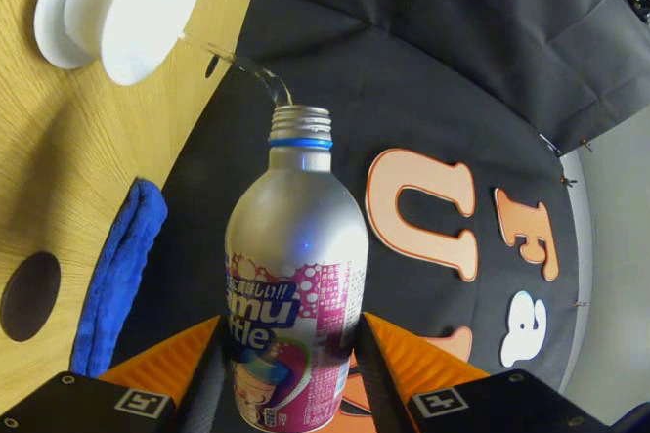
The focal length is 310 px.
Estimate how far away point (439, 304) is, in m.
0.492
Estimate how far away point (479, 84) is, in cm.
82.9
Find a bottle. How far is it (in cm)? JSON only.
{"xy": [296, 292], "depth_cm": 10.3}
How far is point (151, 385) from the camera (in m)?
0.073
